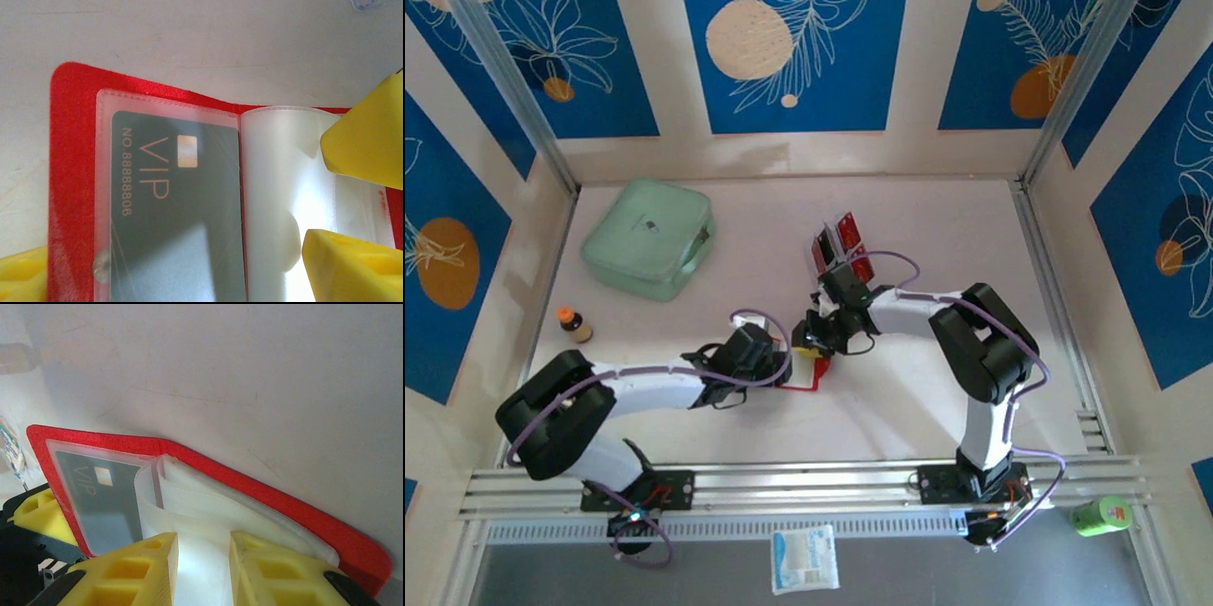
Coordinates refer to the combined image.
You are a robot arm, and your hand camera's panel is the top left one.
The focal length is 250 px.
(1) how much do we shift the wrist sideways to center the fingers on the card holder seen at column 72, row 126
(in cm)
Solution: 3.4 to the left
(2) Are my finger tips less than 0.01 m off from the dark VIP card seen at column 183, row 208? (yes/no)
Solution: No
